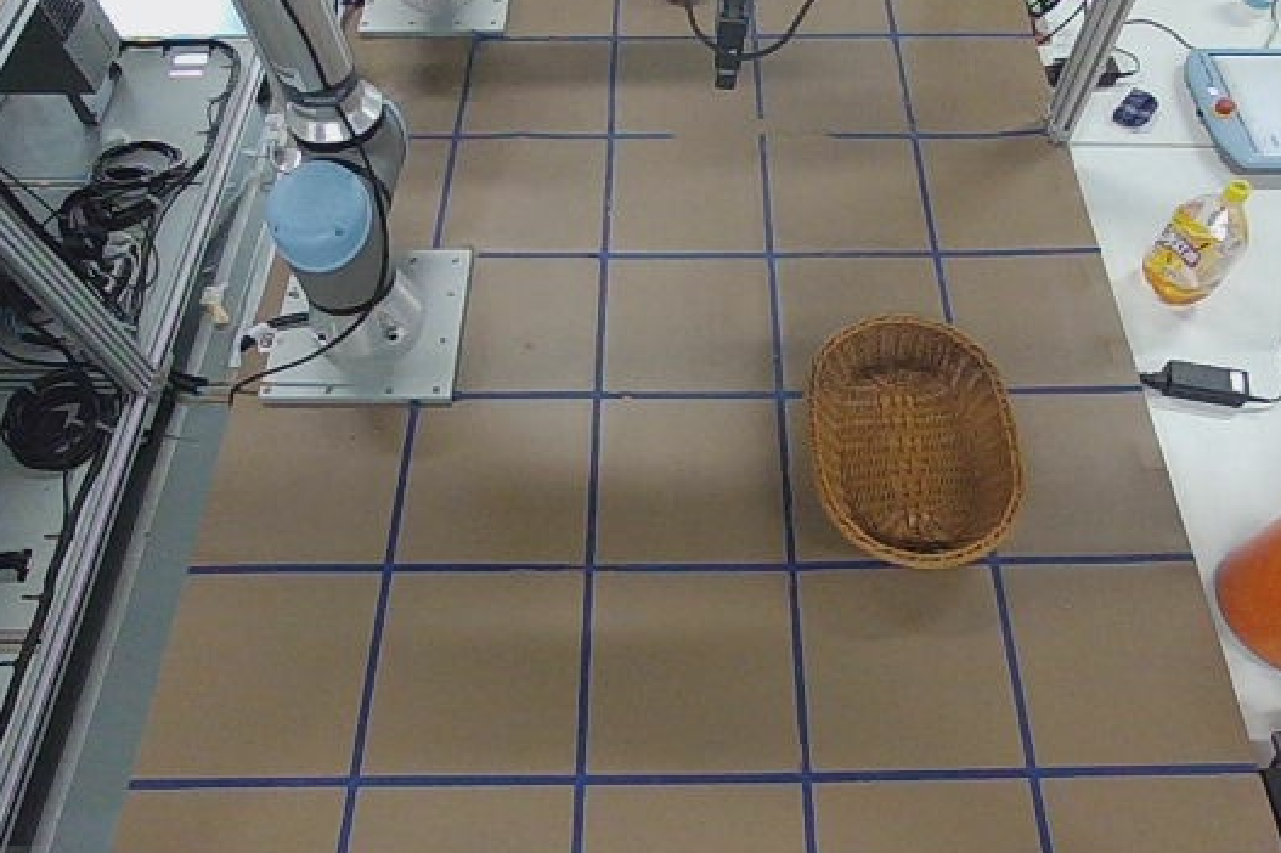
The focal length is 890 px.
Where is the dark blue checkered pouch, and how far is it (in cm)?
(1136, 108), 152.1 cm
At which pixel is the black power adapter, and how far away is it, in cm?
(1221, 385), 125.2 cm
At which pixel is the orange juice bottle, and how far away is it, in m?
(1199, 239), 1.264 m
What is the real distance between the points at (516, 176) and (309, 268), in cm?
43.0
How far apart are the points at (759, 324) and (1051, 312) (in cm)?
40.8
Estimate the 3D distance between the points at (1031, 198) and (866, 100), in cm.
31.2
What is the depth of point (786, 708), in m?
0.98
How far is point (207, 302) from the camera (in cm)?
225.3
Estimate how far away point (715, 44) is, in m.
0.92
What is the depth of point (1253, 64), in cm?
158.3
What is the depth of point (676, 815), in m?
0.93
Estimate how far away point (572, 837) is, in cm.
91.7
